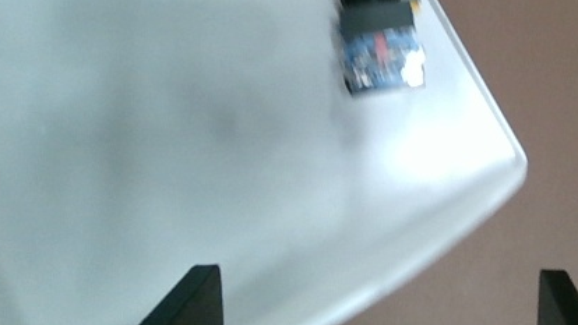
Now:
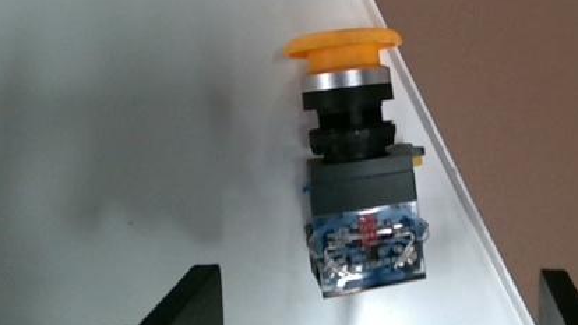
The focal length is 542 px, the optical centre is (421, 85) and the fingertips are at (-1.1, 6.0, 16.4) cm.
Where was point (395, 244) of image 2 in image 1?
[401, 59]
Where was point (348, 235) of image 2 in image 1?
[367, 52]
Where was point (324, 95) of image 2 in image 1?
out of view
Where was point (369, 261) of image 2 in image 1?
[383, 70]
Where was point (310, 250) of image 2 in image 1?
[343, 70]
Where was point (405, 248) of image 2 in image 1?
[409, 63]
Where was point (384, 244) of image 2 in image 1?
[394, 60]
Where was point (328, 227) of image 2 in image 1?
[352, 51]
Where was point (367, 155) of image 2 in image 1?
[378, 1]
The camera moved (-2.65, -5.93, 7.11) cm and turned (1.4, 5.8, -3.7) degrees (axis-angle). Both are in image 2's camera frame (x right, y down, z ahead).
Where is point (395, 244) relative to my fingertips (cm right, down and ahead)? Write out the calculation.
In image 1: (401, 59)
Lens distortion: small
Corrected for the turn = (401, 59) rotated by (-1.4, -5.8, 3.7) degrees = (347, 69)
Disparity in y = 69 - 244 = -175 px
Pixels from centre = 69 - 85 = -16 px
Depth = (focal length * move down - pixels from centre * move ahead) / disparity = (542 * (-5.93) - (-16) * 7.11) / (-175) = (-3214.06 - (-113.76)) / (-175) = -3100.3 / (-175) = 17.7 cm
Right of the camera = (x - centre x) * depth / focal length = (395 - 421) * 17.7 / 542 = -0.8 cm
Down from the camera = (y - centre y) * depth / focal length = (244 - 85) * 17.7 / 542 = 5.2 cm
From the fingertips = (right, down, depth) - fingertips = (-0.8, 5.2, 17.7) - (-1.1, 6.0, 16.4) = (0.3, -0.8, 1.3) cm
Between the fingers? maybe
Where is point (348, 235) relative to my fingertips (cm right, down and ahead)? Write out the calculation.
In image 1: (367, 52)
Lens distortion: small
Corrected for the turn = (367, 52) rotated by (-1.4, -5.8, 3.7) degrees = (313, 60)
Disparity in y = 60 - 235 = -175 px
Pixels from centre = 60 - 85 = -25 px
Depth = (focal length * move down - pixels from centre * move ahead) / disparity = (542 * (-5.93) - (-25) * 7.11) / (-175) = (-3214.06 - (-177.75)) / (-175) = -3036.31 / (-175) = 17.4 cm
Right of the camera = (x - centre x) * depth / focal length = (348 - 421) * 17.4 / 542 = -2.3 cm
Down from the camera = (y - centre y) * depth / focal length = (235 - 85) * 17.4 / 542 = 4.8 cm
From the fingertips = (right, down, depth) - fingertips = (-2.3, 4.8, 17.4) - (-1.1, 6.0, 16.4) = (-1.2, -1.2, 1.0) cm
Between the fingers? maybe
